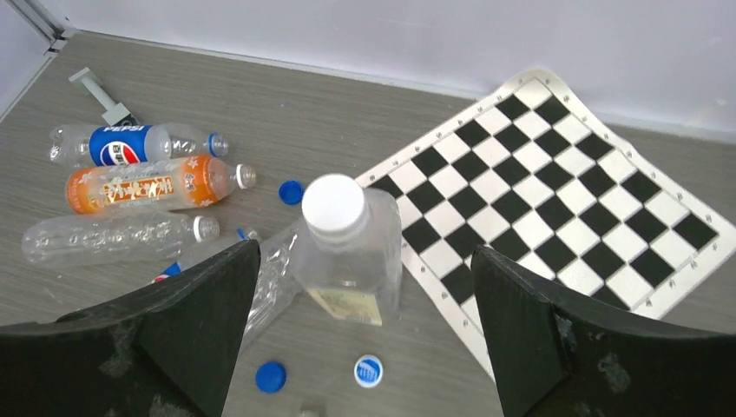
Query: Is the spot at x=515, y=271 located more distant from the camera compared to the spot at x=601, y=87? Reply YES or NO.
Result: NO
Query: What's the z-distance of the spot at x=222, y=177 from the camera?
Result: 45.2 cm
Query: Which one is more in the foreground, the spot at x=260, y=246 or the spot at x=371, y=267?
Result: the spot at x=371, y=267
Query: I want to know how far the spot at x=312, y=29 is from the camera.
Result: 53.6 cm
Query: how far is it the spot at x=260, y=246 to the spot at x=505, y=278
Result: 33.8 cm
Query: What is the distance between the camera and the spot at x=505, y=278?
Result: 11.0 cm
